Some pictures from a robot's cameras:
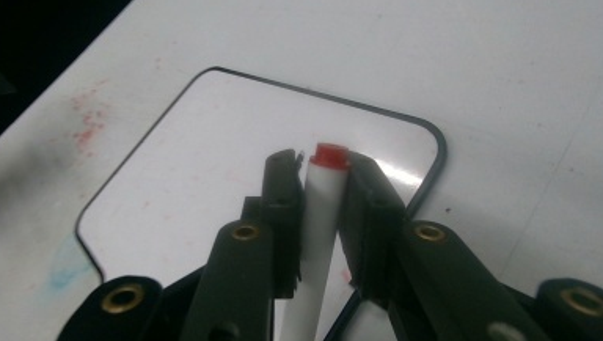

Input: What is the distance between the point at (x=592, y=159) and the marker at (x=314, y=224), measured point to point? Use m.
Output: 0.109 m
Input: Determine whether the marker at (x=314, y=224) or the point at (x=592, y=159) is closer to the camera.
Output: The marker at (x=314, y=224)
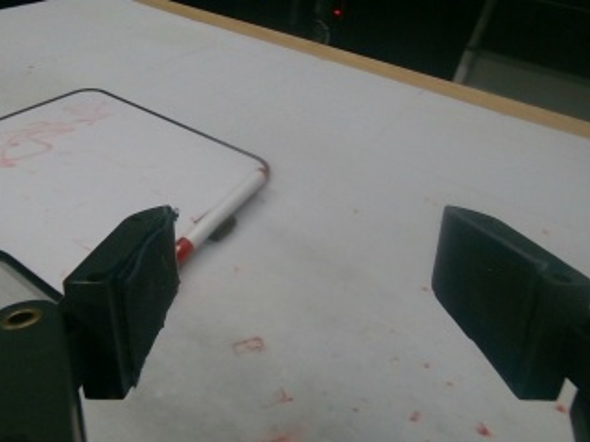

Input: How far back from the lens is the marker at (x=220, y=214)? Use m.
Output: 0.237 m
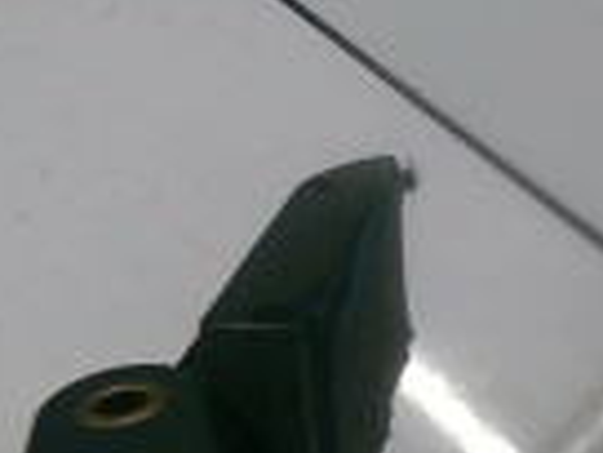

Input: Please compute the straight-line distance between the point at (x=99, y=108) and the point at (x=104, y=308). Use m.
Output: 0.059 m
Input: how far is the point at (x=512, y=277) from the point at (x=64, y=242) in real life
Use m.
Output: 0.093 m
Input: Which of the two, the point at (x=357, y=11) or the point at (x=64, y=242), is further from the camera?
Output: The point at (x=357, y=11)
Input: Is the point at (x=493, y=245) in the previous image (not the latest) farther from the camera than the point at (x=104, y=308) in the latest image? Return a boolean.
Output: False
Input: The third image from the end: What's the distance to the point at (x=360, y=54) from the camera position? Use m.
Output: 0.207 m
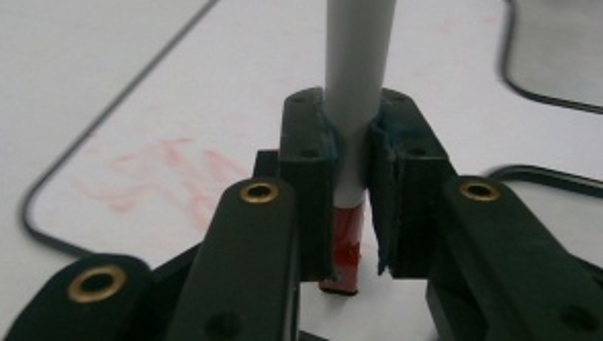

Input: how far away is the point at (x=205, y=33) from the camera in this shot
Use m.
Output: 0.233 m
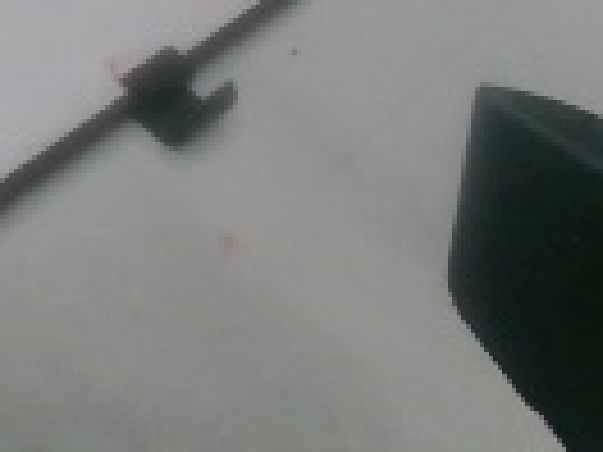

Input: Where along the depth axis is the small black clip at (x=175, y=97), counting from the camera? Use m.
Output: 0.202 m
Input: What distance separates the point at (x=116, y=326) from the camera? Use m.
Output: 0.169 m
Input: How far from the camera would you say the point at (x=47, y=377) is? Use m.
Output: 0.159 m
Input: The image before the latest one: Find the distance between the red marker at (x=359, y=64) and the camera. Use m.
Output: 0.088 m
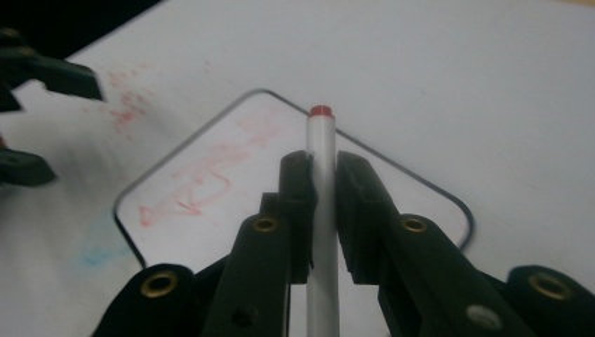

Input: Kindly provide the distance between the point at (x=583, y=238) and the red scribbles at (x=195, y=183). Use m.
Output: 0.234 m
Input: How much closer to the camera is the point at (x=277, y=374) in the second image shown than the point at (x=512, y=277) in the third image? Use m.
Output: 0.033 m
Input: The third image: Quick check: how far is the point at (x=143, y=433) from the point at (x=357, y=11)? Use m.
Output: 0.216 m
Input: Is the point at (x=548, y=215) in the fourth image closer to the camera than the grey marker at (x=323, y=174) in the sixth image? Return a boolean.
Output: False
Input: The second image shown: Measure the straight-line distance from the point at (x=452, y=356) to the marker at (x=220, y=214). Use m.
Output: 0.143 m
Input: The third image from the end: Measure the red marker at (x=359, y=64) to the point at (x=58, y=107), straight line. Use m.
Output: 0.177 m
